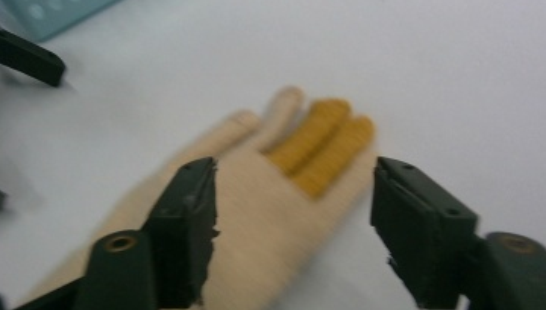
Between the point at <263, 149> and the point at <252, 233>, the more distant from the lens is the point at <263, 149>.
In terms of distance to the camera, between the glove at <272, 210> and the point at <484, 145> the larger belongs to the point at <484, 145>.
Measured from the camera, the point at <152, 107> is 21 cm away.
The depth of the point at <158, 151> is 19 cm.
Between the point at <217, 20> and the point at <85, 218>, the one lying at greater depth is the point at <217, 20>.
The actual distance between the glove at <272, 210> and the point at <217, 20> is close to 18 cm.
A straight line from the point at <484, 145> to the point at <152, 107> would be 20 cm long.
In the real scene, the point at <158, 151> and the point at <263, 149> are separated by 7 cm, point to point.
